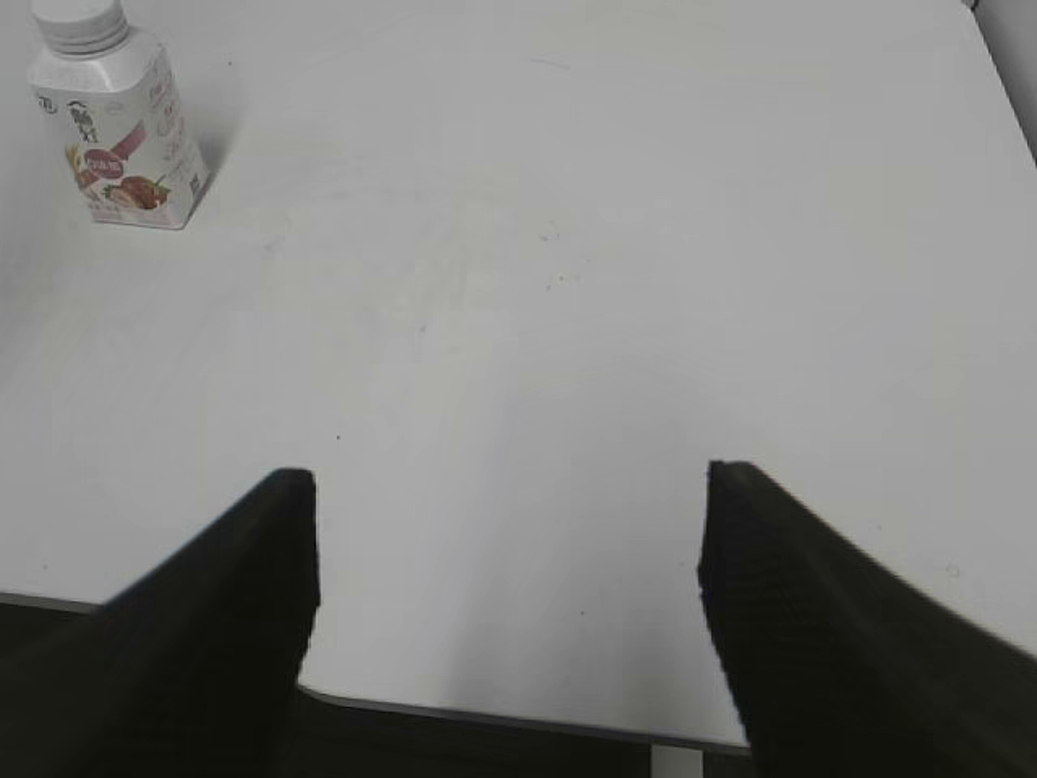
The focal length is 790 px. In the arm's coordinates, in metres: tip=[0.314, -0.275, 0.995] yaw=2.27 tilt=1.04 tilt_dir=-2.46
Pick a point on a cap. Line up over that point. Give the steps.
Cap: at (80, 25)
Spot straight below the gripper: (486, 752)
Gap right in the picture ≈ -0.170 m
Gap up in the picture ≈ 0.256 m
Picture right, in the arm's axes = (cos(yaw), sin(yaw)) = (cos(2.27), sin(2.27)) = (-0.644, 0.765)
Picture up, in the arm's axes = (-sin(yaw), cos(yaw)) = (-0.765, -0.644)
Move = gap right * picture right + gap up * picture up = -0.170 * (-0.644, 0.765) + 0.256 * (-0.765, -0.644) = (-0.086, -0.295) m
Goal = tip + move = (0.314, -0.275) + (-0.086, -0.295) = (0.228, -0.570) m
Distance to move = sqrt((-0.086)^2 + (-0.295)^2) = 0.307 m
Already lined up (within 0.02 m)? 0.307 >= 0.02, so no
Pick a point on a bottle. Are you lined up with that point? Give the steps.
Bottle: at (119, 132)
Spot straight below the gripper: (486, 752)
Gap right in the picture ≈ -0.167 m
Gap up in the picture ≈ 0.245 m
Picture right, in the arm's axes = (cos(yaw), sin(yaw)) = (cos(2.27), sin(2.27)) = (-0.644, 0.765)
Picture up, in the arm's axes = (-sin(yaw), cos(yaw)) = (-0.765, -0.644)
Move = gap right * picture right + gap up * picture up = -0.167 * (-0.644, 0.765) + 0.245 * (-0.765, -0.644) = (-0.080, -0.286) m
Goal = tip + move = (0.314, -0.275) + (-0.080, -0.286) = (0.234, -0.561) m
Distance to move = sqrt((-0.080)^2 + (-0.286)^2) = 0.297 m
Lined up (within 0.02 m)? 0.297 >= 0.02, so no
